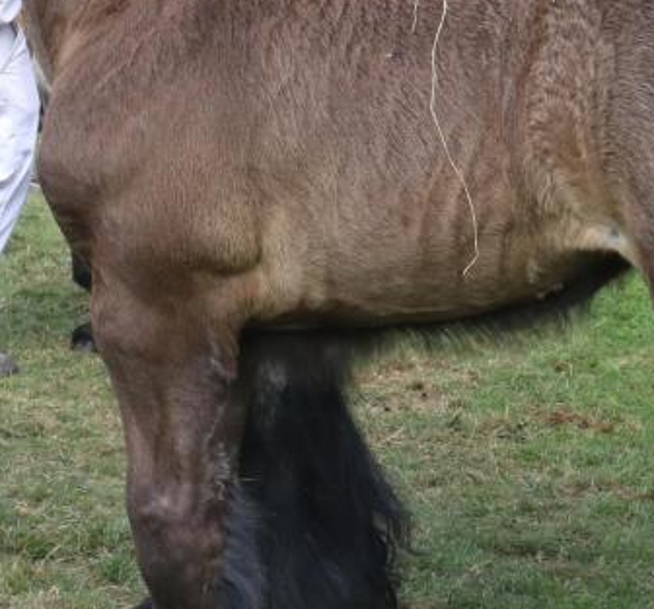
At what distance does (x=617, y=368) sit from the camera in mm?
7327

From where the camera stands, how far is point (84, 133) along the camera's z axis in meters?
3.45

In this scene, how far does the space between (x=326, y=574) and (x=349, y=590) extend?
0.33 ft

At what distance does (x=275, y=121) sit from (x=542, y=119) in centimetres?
50

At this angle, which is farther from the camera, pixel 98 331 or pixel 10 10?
pixel 10 10

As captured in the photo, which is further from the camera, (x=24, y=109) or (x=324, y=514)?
(x=24, y=109)

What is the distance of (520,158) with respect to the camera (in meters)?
3.12

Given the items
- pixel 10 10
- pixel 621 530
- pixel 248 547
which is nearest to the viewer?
pixel 248 547

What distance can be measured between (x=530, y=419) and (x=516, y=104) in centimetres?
365

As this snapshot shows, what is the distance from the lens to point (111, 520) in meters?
5.59

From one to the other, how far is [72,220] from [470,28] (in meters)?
0.88

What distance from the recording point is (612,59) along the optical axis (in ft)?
9.90

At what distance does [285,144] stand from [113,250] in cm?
40

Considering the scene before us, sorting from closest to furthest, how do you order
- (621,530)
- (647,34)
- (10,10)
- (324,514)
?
(647,34)
(324,514)
(621,530)
(10,10)

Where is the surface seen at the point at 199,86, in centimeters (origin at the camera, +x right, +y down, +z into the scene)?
(-23, -40, 336)

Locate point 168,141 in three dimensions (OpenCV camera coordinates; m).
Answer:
(-0.29, -0.30, 3.35)

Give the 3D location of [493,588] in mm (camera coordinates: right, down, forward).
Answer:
(462, 788, 5050)

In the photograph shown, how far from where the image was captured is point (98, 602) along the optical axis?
4955 millimetres

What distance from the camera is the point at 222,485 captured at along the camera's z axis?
3504mm

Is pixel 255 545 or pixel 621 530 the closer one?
pixel 255 545

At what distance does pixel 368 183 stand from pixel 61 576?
231 cm

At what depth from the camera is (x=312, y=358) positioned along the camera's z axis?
357 cm

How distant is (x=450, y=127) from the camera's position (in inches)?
125
